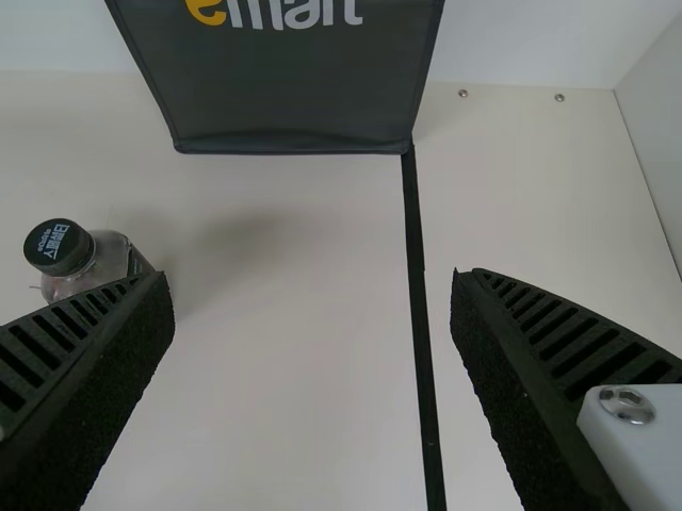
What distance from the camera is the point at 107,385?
0.08 metres

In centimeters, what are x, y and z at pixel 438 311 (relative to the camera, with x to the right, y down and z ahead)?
(10.5, 6.1, 45.4)

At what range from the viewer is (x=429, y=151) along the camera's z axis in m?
0.55

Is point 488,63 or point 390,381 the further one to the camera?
point 488,63

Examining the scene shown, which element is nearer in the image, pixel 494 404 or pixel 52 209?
pixel 494 404

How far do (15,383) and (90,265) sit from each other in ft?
0.88

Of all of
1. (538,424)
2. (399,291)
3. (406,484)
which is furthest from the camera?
(399,291)

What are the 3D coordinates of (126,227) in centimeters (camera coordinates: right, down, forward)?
(-24.9, -3.2, 48.0)

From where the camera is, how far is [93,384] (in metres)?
0.08

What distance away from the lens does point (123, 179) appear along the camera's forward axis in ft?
1.66

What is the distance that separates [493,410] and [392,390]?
347 mm

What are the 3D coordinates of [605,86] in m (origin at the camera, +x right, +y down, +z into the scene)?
(0.387, -0.247, 0.606)

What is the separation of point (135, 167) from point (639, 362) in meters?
0.55

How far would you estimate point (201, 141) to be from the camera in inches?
20.19

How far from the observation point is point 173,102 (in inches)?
18.04

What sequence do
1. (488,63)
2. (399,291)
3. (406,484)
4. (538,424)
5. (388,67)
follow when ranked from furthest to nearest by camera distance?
(488,63) > (399,291) > (388,67) > (406,484) > (538,424)

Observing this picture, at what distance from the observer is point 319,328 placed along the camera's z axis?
1.444 feet

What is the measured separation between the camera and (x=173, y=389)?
1.337 ft

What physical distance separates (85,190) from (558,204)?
581 mm

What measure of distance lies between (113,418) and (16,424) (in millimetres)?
22

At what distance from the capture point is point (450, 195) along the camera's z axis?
519mm

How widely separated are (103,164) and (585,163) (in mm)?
621
